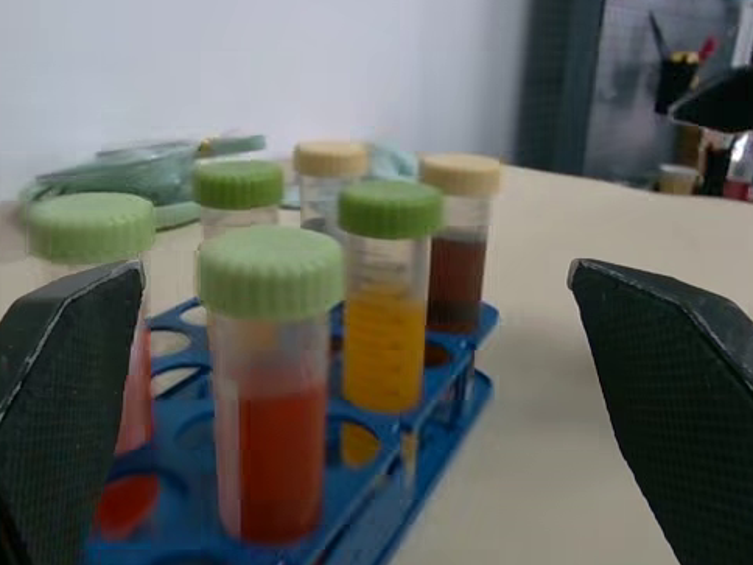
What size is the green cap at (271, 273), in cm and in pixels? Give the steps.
True size ≈ 3.3 cm
Endpoints: (198, 273), (341, 273)
Apparent size = 341 − 198 = 143 px
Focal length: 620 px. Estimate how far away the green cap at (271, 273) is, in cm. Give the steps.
Depth = focal length × true size ÷ apparent size = 620 × 3.3 ÷ 143 = 14.3 cm
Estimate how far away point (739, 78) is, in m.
0.25
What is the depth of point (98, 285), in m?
0.08
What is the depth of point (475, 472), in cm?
24.1
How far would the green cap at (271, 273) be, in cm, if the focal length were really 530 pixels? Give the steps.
Depth = focal length × true size ÷ apparent size = 530 × 3.3 ÷ 143 = 12.2 cm
